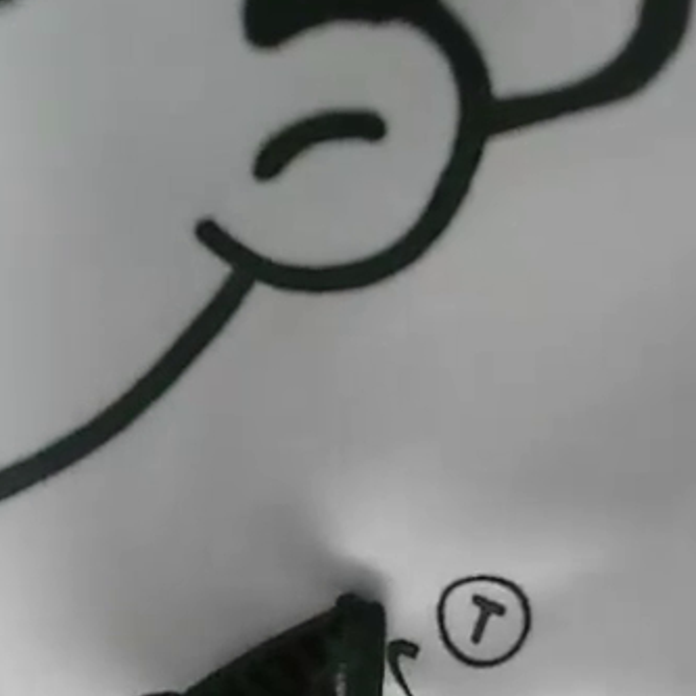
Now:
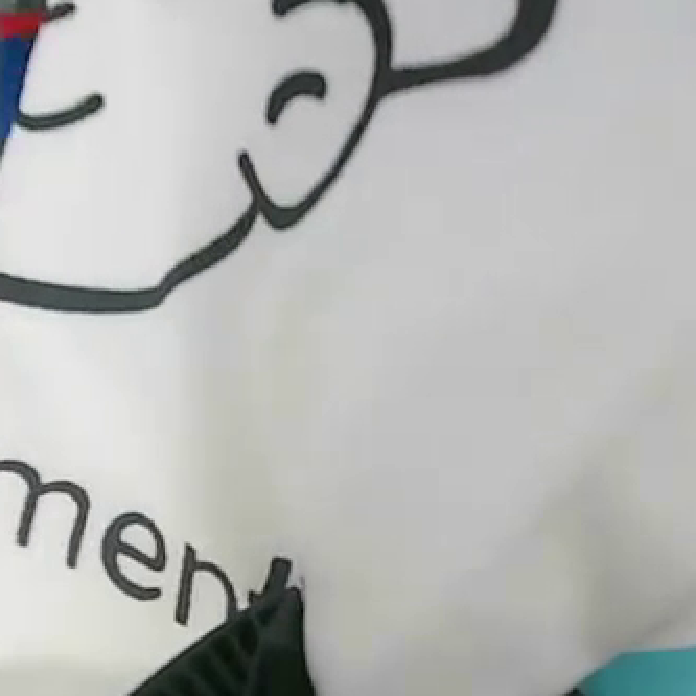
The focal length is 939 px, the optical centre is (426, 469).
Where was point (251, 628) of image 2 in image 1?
on the gripper
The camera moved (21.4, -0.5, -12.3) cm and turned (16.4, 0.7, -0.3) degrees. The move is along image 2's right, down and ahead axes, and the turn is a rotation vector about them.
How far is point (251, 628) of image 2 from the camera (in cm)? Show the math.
Match in image 1: it moves with the camera, so can't triangulate
Estimated depth ≈ 11.9 cm
